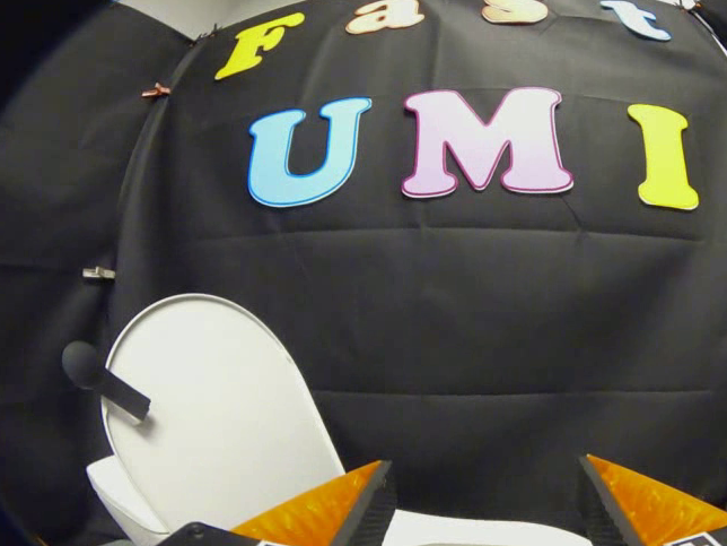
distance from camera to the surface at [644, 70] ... 24.4 in.
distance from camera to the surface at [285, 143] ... 35.1 in.
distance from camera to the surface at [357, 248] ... 31.4 in.
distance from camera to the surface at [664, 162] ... 23.4 in.
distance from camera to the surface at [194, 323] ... 17.4 in.
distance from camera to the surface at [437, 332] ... 28.5 in.
